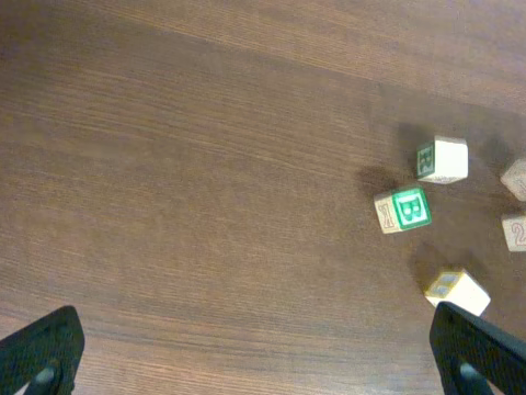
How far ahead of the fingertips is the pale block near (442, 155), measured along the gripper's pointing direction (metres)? 0.221m
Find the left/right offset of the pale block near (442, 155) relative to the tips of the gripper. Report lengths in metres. right 0.158m
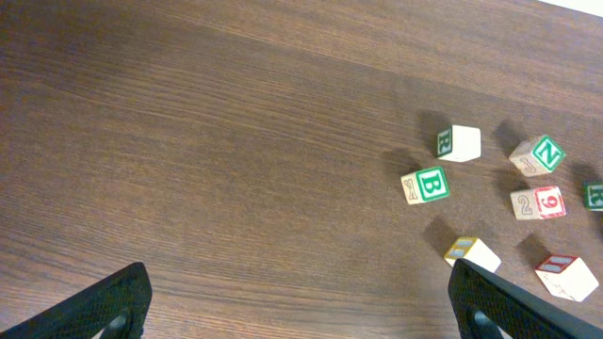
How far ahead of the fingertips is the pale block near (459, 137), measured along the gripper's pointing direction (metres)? 0.220m
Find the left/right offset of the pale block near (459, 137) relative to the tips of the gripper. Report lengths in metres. right 0.159m
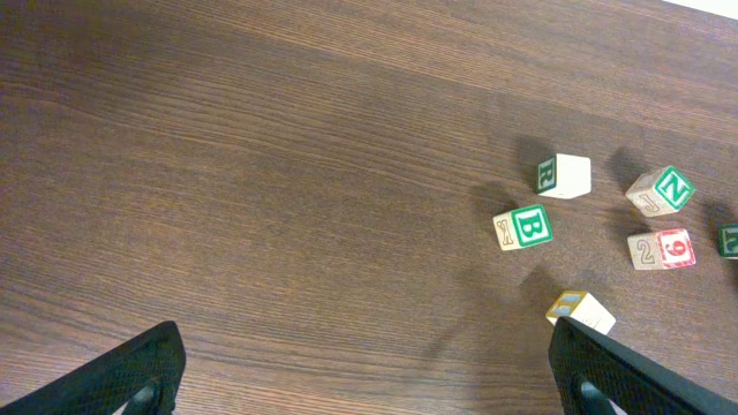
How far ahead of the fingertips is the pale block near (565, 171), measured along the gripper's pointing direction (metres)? 0.219m
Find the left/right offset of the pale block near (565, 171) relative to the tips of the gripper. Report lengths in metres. right 0.161m
